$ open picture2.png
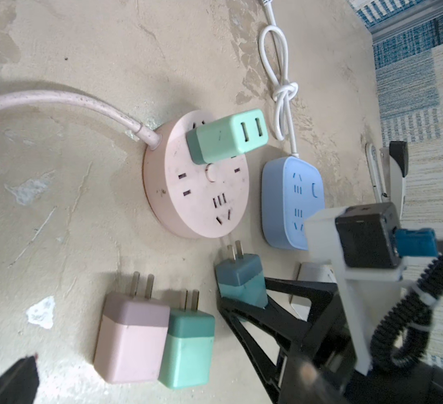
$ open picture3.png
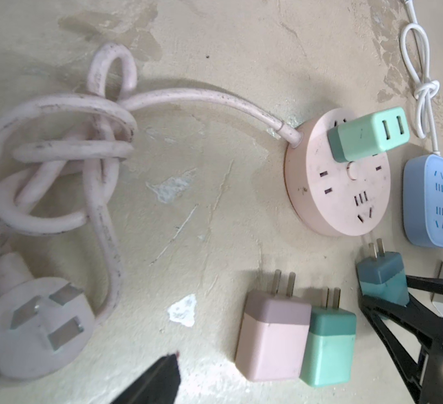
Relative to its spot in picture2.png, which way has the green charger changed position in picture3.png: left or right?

right

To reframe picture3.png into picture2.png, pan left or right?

right

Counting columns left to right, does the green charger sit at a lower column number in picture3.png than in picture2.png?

no

